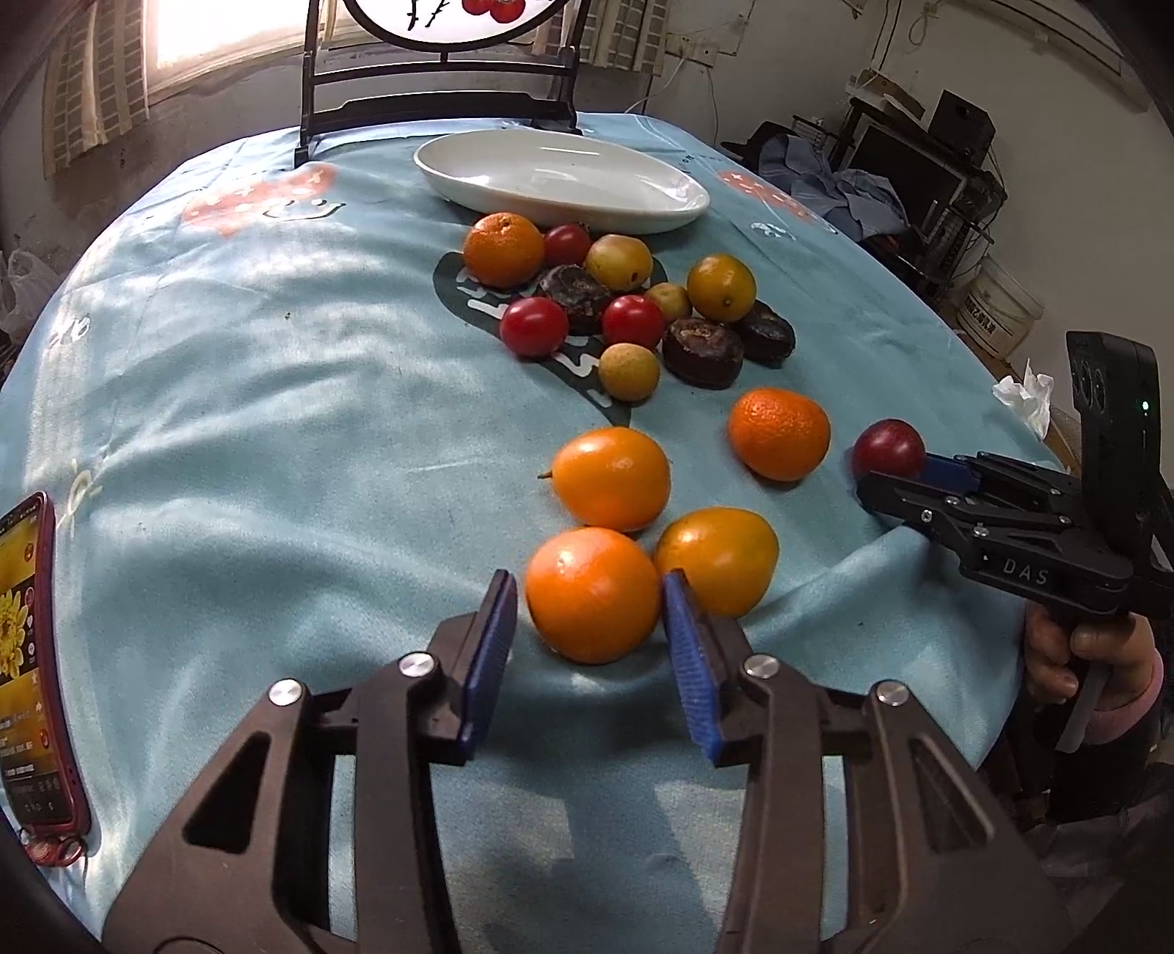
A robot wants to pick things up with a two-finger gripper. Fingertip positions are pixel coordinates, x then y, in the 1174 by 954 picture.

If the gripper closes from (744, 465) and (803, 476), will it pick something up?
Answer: No

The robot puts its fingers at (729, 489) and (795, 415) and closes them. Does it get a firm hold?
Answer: Yes

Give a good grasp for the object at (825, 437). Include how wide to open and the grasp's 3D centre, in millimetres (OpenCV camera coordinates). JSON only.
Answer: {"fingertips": [[707, 458], [832, 481]], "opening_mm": 66, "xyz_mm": [80, 2, 182]}

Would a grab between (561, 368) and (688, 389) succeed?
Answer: Yes

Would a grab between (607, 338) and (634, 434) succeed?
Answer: No

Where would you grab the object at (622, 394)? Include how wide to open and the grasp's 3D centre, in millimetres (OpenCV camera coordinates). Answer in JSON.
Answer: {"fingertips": [[572, 379], [679, 388]], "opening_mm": 50, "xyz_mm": [18, -36, 198]}

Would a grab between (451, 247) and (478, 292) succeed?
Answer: No

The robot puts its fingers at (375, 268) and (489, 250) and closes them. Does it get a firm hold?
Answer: No

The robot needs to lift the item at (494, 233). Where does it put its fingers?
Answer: [[446, 271], [560, 259]]

